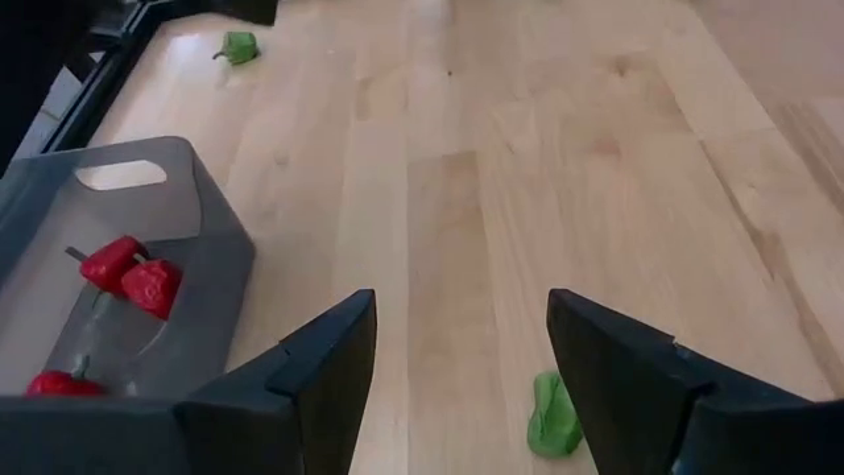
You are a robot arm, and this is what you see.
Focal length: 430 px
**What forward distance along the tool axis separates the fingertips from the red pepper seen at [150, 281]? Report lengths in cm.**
12.8 centimeters.

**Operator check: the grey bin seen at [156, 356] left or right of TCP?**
Left.

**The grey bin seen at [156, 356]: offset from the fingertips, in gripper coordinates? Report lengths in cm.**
Left by 12.8 centimeters / down by 5.5 centimeters / forward by 6.0 centimeters.

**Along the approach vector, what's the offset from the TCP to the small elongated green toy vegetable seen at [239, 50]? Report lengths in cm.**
34.9 centimeters.

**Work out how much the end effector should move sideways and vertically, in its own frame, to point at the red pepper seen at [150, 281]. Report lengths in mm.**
Left by 171 millimeters / down by 51 millimeters.

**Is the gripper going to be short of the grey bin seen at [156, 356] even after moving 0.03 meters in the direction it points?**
Yes.

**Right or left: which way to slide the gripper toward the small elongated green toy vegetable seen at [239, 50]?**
Left.

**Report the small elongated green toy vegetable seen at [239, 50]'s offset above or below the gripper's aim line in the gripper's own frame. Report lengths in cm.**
Up by 8.9 centimeters.

